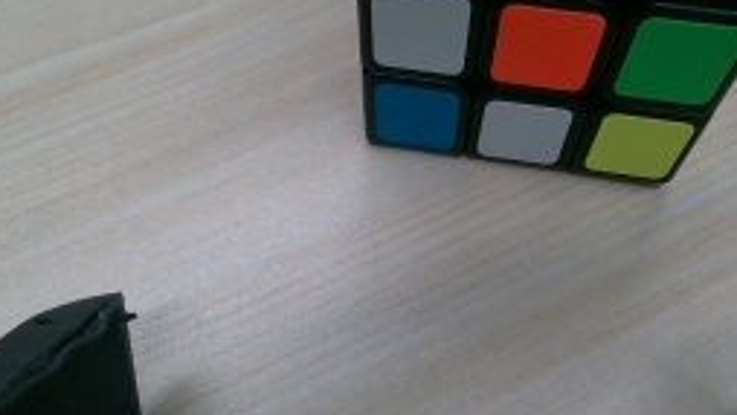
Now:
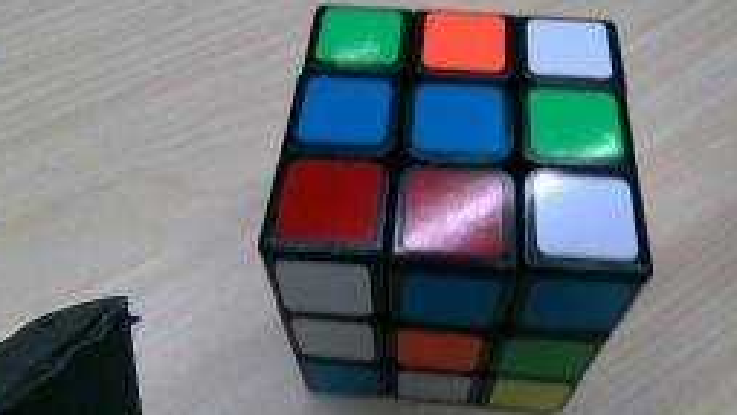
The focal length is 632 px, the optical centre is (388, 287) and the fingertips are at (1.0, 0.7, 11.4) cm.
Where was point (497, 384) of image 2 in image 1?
[603, 124]
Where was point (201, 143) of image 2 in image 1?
out of view
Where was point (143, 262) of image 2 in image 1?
[186, 11]
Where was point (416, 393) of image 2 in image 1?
[497, 149]
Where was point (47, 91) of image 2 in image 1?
out of view
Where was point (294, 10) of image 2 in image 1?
out of view
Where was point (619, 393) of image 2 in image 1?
[736, 174]
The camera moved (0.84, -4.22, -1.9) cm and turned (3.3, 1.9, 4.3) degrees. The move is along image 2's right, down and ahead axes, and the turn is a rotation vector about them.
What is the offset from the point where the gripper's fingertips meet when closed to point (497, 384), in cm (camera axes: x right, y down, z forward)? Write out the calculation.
Same point in image 1: (603, 124)
Lens distortion: small
Without the rotation = (603, 124) rotated by (-3.3, -1.9, -4.3) degrees = (566, 149)
Parallax in y = 149 − 384 = -235 px
Pixels from centre = 149 − 287 = -138 px
Depth = (focal length × move down − pixels from centre × move ahead) / parallax = (632 × (-4.22) − (-138) × (-1.9)) / (-235) = (-2667.04 − 262.2) / (-235) = -2929.24 / (-235) = 12.5 cm
Right of the camera = (x − centre x) × depth / focal length = (497 − 388) × 12.5 / 632 = 2.2 cm
Down from the camera = (y − centre y) × depth / focal length = (384 − 287) × 12.5 / 632 = 1.9 cm
Offset = (right, down, depth) − fingertips = (2.2, 1.9, 12.5) − (1.0, 0.7, 11.4) = (1.2, 1.2, 1.1) cm
Between the fingers? maybe
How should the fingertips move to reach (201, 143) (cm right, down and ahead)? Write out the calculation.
Same point in image 1: out of view, so can't triangulate
Estimated depth ≈ 17.7 cm
Right of the camera = (x − centre x) × depth / focal length = (201 − 388) × 17.7 / 632 = -5.2 cm
Down from the camera = (y − centre y) × depth / focal length = (143 − 287) × 17.7 / 632 = -4.0 cm
Offset = (right, down, depth) − fingertips = (-5.2, -4.0, 17.7) − (1.0, 0.7, 11.4) = (-6.2, -4.7, 6.3) cm
Between the fingers? no
